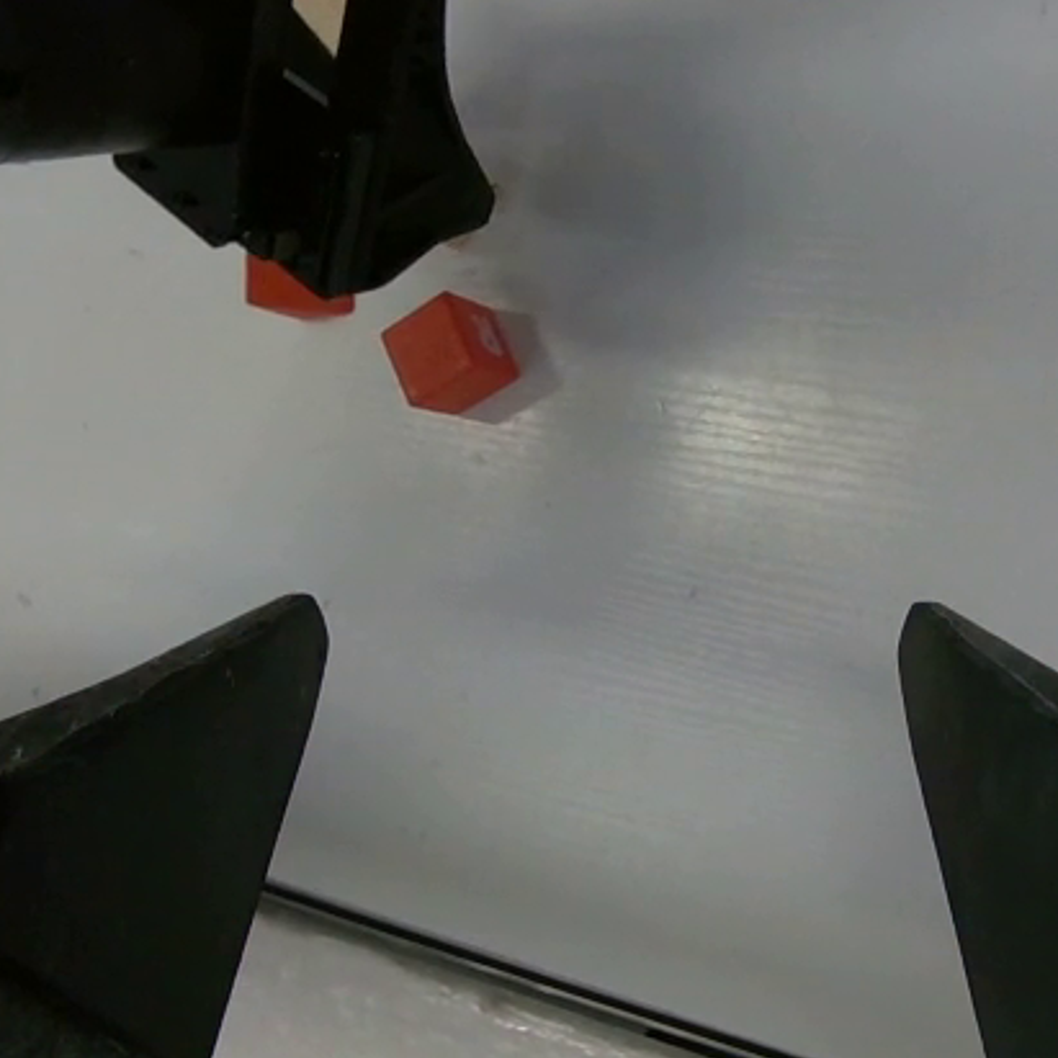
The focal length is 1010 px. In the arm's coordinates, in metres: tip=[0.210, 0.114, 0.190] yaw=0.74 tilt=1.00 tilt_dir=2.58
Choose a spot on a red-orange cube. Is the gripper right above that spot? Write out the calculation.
Red-orange cube: pixel (449, 346)
Where the gripper would land: (851, 596)
Gap right in the image ~ -0.123 m
Gap up in the image ~ 0.081 m
Image right, in the arm's axes = (cos(yaw), sin(yaw)) = (cos(0.74), sin(0.74)) = (0.738, 0.674)
Image up, in the arm's axes = (-sin(yaw), cos(yaw)) = (-0.674, 0.738)
Move = gap right * image right + gap up * image up = -0.123 * (0.738, 0.674) + 0.081 * (-0.674, 0.738) = (-0.145, -0.023) m
Target = tip + move = (0.210, 0.114) + (-0.145, -0.023) = (0.065, 0.091) m
Distance to move = sqrt((-0.145)**2 + (-0.023)**2) = 0.147 m
Lined up (within 0.02 m)? 0.147 >= 0.02, so no
